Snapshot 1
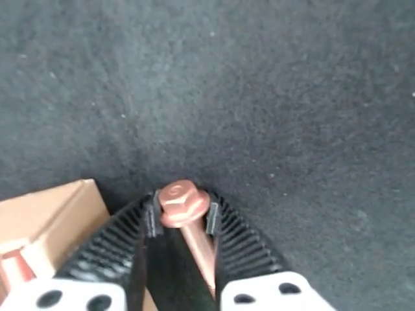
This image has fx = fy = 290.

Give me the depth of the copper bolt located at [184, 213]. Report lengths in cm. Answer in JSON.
{"estimate_cm": 11.4}
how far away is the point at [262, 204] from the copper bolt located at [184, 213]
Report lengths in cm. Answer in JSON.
{"estimate_cm": 4.3}
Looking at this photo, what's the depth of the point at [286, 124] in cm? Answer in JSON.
{"estimate_cm": 12.2}
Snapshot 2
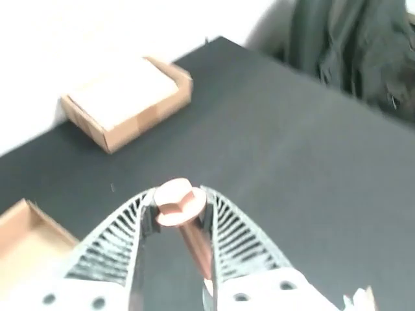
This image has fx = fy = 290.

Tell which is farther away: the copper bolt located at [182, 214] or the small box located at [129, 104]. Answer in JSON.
{"estimate": "small box"}
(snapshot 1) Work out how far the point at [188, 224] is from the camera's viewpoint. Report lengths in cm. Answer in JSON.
{"estimate_cm": 11.7}
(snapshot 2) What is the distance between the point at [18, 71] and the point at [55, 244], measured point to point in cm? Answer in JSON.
{"estimate_cm": 22.9}
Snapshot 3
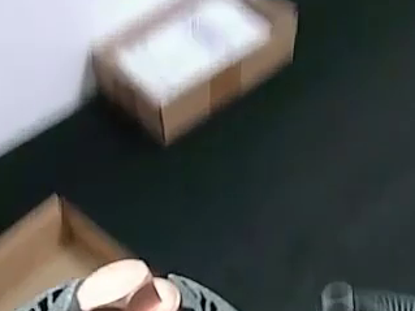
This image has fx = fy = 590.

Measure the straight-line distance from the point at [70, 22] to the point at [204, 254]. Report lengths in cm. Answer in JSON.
{"estimate_cm": 25.6}
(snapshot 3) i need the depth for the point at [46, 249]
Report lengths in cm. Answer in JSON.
{"estimate_cm": 46.5}
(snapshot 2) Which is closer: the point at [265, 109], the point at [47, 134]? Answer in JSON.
{"estimate": "point at [47, 134]"}
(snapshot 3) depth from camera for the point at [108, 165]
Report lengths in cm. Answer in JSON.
{"estimate_cm": 54.7}
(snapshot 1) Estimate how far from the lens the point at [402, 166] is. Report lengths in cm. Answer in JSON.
{"estimate_cm": 12.4}
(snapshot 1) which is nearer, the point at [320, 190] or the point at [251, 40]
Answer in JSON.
{"estimate": "point at [251, 40]"}
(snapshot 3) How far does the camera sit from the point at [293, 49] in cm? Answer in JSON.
{"estimate_cm": 65.5}
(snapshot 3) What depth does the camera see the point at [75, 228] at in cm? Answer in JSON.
{"estimate_cm": 47.1}
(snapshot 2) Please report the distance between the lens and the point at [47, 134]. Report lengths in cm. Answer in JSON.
{"estimate_cm": 45.4}
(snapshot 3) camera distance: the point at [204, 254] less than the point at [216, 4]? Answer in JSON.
{"estimate": true}
